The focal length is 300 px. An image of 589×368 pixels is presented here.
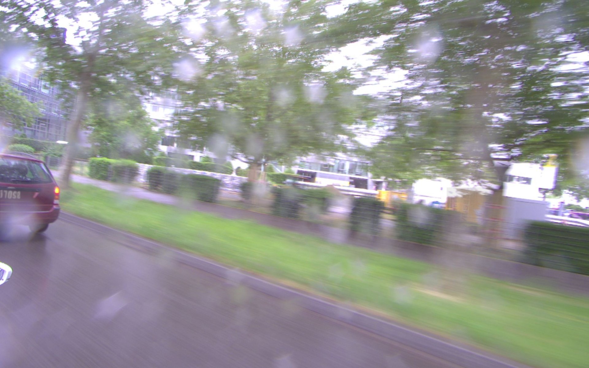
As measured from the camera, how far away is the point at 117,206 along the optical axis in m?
9.67

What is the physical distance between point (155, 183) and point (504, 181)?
21361mm

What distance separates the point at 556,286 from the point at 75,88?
20525mm

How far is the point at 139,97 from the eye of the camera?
57.8 feet

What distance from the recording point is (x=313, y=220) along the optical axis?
48.5 ft

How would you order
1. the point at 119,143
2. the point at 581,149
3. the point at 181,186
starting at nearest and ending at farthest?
1. the point at 581,149
2. the point at 181,186
3. the point at 119,143

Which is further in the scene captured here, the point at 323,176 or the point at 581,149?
the point at 323,176

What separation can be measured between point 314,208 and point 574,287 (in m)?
9.53

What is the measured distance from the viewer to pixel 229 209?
16447mm

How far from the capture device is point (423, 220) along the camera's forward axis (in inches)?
479

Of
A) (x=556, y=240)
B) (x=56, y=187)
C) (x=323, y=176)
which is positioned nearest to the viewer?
(x=56, y=187)

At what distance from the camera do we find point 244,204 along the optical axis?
20618mm

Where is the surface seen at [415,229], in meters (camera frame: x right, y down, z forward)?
(4.87, 1.45, 12.28)

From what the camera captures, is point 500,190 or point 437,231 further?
point 500,190

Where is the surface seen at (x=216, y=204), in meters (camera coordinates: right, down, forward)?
(-4.76, 0.70, 18.15)

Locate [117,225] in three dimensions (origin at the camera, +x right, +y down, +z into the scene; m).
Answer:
(-4.21, 0.76, 7.13)

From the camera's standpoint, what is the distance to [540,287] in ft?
22.0

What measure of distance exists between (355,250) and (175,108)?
14393mm

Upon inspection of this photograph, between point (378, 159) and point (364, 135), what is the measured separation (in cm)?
529

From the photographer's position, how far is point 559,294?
22.0ft

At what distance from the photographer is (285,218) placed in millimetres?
15305

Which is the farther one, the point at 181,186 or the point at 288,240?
the point at 181,186

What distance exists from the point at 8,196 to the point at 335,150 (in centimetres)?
1879
